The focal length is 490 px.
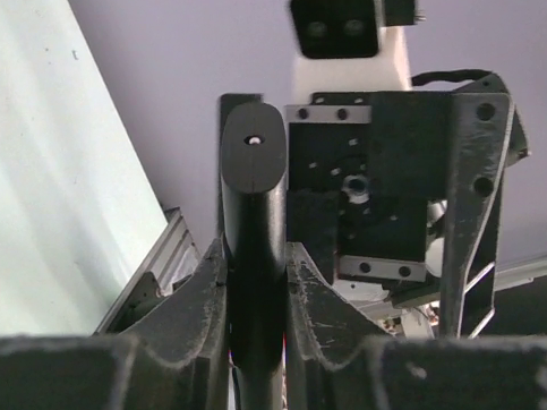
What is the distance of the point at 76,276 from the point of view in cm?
57.3

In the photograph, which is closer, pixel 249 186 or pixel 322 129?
pixel 249 186

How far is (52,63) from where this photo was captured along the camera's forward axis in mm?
648

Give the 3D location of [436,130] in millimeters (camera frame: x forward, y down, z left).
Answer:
(221, -34, -74)

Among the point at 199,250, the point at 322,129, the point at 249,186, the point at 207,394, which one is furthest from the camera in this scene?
the point at 199,250

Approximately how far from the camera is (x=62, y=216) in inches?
22.92

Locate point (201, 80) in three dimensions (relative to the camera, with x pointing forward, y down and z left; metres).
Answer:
(0.827, -0.213, 0.125)

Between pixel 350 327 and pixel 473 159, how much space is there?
0.465ft

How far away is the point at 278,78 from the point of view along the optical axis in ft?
2.682

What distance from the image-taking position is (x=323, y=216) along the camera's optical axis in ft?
0.801

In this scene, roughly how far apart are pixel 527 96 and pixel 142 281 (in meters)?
0.681

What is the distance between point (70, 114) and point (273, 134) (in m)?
0.628

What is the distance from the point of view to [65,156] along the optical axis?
619 millimetres

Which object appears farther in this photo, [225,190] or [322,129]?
[322,129]

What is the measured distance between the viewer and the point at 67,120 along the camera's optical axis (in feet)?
2.121

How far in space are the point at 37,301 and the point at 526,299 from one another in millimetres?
945

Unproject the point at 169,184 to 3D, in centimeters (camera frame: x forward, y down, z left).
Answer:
(90.1, -3.9, 19.3)

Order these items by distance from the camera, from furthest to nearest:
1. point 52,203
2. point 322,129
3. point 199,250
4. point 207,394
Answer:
point 199,250, point 52,203, point 322,129, point 207,394

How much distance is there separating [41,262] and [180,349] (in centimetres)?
51.0

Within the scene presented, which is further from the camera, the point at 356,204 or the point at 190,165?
the point at 190,165

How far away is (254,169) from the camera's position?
10.0 cm

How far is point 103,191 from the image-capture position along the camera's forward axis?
27.03 inches

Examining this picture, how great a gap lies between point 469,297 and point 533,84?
0.711 m
